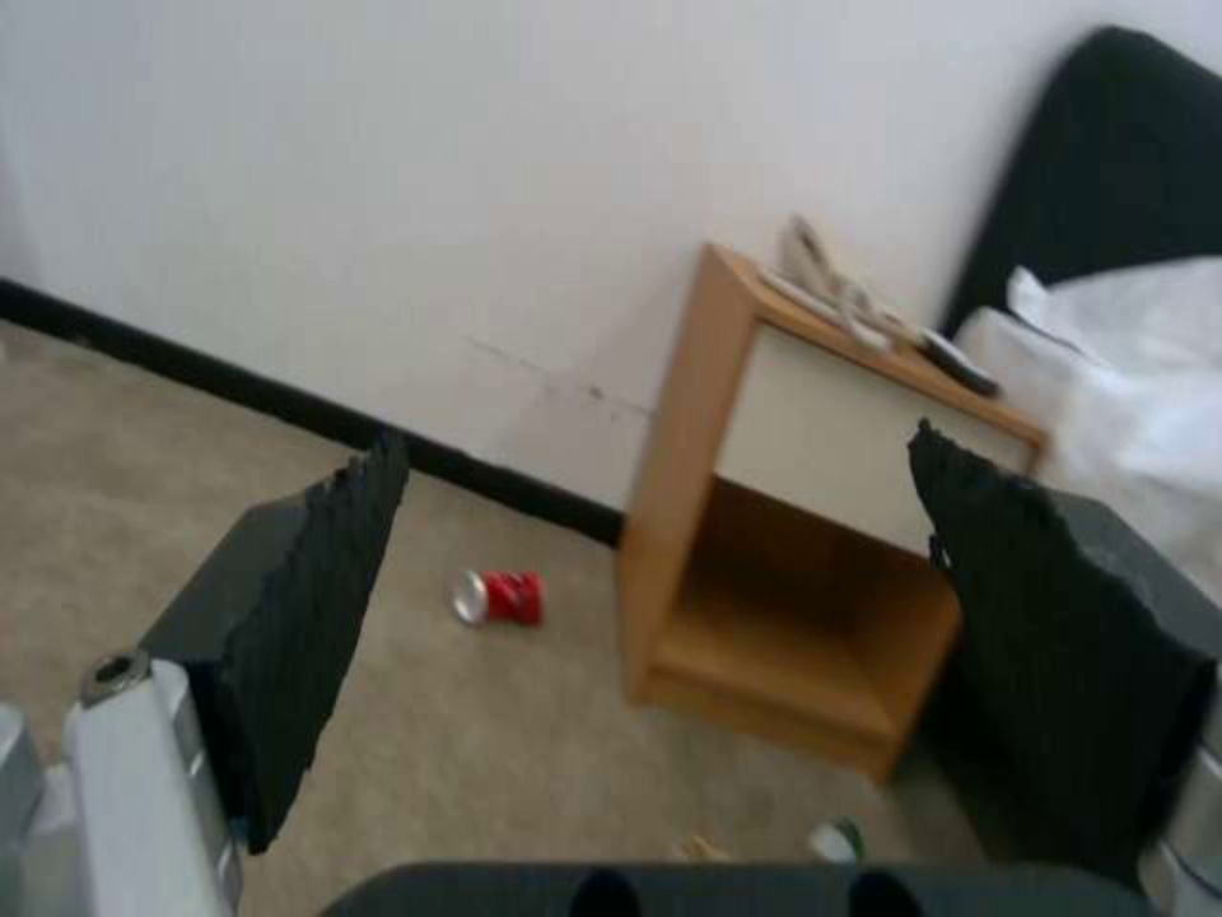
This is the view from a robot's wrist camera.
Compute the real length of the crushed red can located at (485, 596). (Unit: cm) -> Best guess, 12.5 centimeters.
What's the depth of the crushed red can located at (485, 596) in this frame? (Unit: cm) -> Close to 84.1 centimeters.
